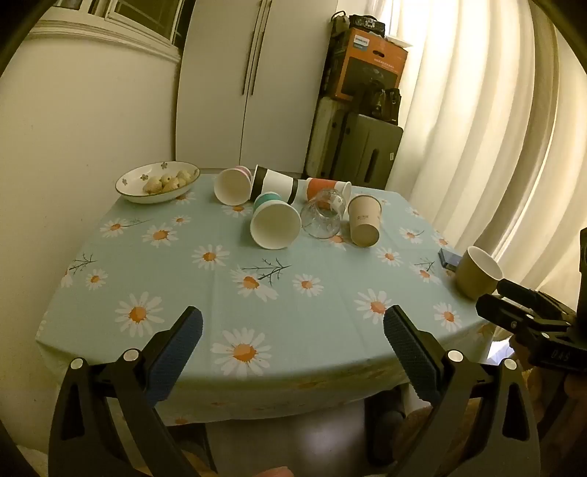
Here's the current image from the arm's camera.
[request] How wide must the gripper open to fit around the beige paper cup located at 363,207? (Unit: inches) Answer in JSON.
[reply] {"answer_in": 2.2}
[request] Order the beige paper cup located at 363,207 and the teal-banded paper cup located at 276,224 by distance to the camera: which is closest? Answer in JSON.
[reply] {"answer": "teal-banded paper cup"}
